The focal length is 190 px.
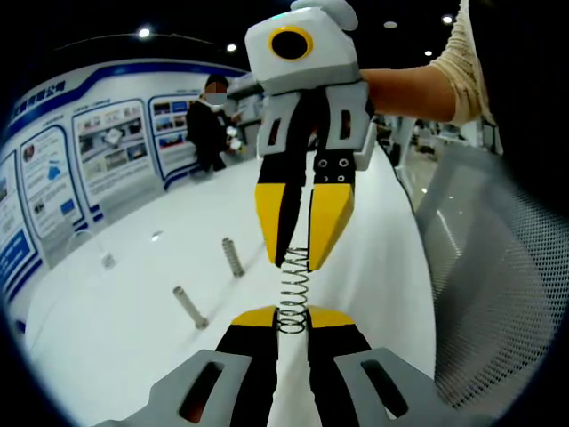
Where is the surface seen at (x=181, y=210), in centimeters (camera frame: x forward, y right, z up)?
(58.2, -36.6, 2.7)

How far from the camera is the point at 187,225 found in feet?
1.472

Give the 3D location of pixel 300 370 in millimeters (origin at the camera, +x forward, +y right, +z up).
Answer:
(122, 11, -130)

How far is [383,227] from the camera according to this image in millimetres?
301

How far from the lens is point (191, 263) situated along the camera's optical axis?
29.1 centimetres

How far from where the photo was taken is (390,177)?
554 millimetres

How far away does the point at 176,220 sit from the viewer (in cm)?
50.7

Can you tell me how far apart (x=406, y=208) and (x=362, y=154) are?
329 mm

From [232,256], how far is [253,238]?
0.104m

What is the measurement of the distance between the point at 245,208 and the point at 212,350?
38.1cm

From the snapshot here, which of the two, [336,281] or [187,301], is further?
[336,281]

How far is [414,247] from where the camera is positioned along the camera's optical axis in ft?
0.767

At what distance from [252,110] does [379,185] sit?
8.805ft

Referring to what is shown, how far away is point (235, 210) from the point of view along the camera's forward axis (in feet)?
1.597

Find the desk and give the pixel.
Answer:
(133, 337)

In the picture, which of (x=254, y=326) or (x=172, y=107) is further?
(x=172, y=107)

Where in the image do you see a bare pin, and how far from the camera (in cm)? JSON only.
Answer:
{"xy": [189, 307], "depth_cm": 15.8}

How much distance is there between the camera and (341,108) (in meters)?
0.105

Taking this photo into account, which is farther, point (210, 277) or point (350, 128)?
point (210, 277)
